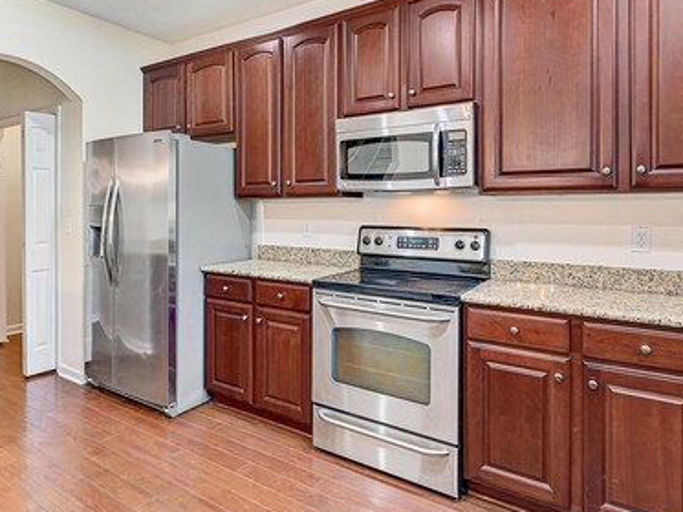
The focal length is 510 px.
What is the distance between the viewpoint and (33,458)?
2526 millimetres

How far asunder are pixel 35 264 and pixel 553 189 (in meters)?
3.55

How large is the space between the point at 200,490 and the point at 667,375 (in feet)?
6.44

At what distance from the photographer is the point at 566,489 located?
2.30 m

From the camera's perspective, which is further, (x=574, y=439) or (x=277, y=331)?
(x=277, y=331)

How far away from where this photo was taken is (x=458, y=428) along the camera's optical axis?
8.16 ft

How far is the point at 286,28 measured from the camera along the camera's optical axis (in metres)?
3.23

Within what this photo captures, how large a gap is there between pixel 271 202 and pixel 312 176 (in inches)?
26.2

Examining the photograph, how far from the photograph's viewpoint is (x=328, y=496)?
247cm

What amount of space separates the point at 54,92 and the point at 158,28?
980mm

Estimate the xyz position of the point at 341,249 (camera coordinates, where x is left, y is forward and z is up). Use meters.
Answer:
(0.03, 3.45, 0.05)

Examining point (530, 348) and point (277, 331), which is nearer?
point (530, 348)

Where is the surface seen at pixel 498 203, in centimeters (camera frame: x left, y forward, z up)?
(-82, 293, 30)

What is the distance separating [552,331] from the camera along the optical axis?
7.44 ft

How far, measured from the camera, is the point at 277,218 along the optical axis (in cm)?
369

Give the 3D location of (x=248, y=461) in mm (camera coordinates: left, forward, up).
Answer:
(510, 2713, -1072)

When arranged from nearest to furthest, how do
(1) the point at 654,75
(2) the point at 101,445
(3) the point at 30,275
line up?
1. (1) the point at 654,75
2. (2) the point at 101,445
3. (3) the point at 30,275

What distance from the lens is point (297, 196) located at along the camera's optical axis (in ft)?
10.6

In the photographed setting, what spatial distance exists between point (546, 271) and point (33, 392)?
336 cm

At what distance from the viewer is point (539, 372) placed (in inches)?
91.0

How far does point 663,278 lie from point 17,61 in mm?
3803

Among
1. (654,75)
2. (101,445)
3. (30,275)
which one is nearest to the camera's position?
(654,75)
